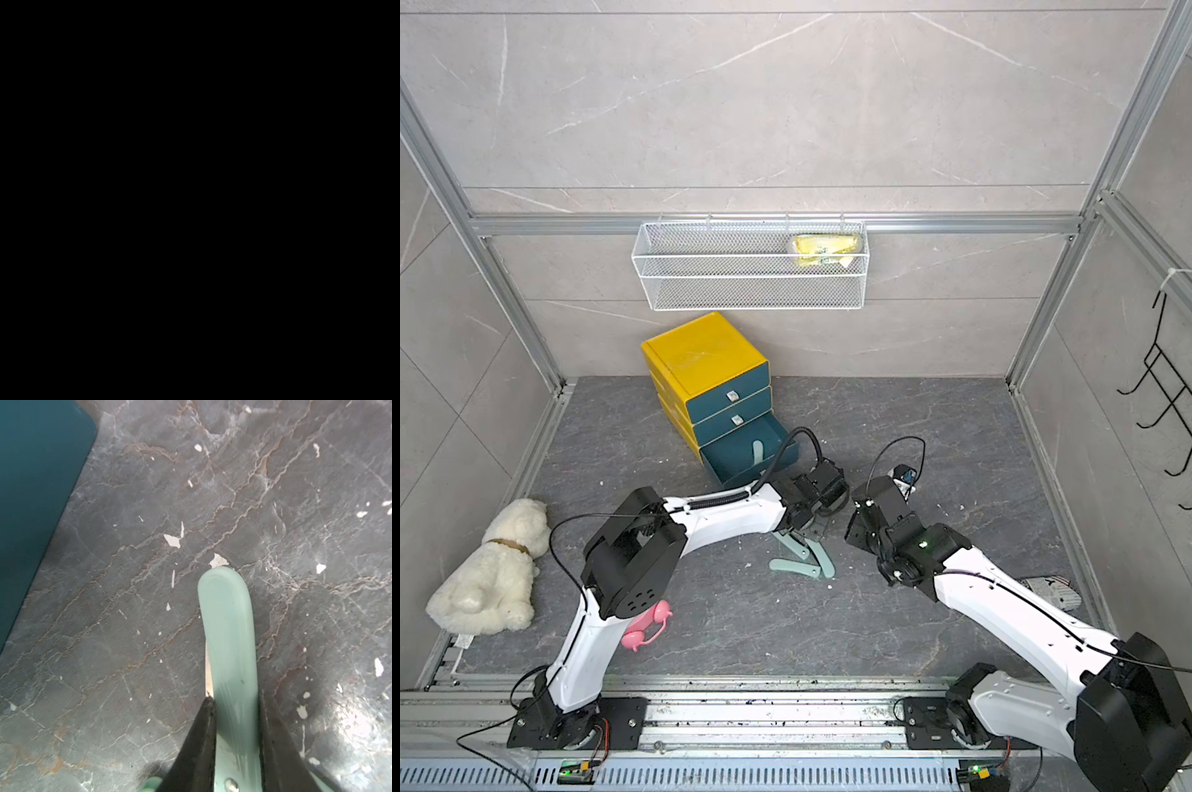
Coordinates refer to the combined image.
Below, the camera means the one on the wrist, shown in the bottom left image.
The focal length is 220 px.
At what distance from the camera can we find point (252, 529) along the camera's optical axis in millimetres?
92

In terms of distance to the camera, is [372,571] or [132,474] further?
[132,474]

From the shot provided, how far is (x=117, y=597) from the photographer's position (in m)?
0.118

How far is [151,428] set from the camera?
0.348ft

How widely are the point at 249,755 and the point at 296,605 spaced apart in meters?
0.058

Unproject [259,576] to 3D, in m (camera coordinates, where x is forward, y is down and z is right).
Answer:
(0.092, -0.008, 0.028)

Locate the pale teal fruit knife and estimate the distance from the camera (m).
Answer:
[232,643], 0.089 m

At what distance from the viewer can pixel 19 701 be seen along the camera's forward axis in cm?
14.3

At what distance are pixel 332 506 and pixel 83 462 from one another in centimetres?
12.0

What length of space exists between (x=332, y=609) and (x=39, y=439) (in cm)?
14.0

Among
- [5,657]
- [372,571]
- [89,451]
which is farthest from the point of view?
[5,657]

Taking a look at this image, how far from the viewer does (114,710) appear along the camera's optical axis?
122 millimetres

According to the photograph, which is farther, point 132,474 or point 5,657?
point 5,657

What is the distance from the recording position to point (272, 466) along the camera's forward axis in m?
0.087

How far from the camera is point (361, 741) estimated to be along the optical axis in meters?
0.081

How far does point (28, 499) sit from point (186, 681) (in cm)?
10.5

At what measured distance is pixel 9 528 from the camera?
116 mm

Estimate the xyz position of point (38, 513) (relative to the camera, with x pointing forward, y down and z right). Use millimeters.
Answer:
(120, -37, -73)
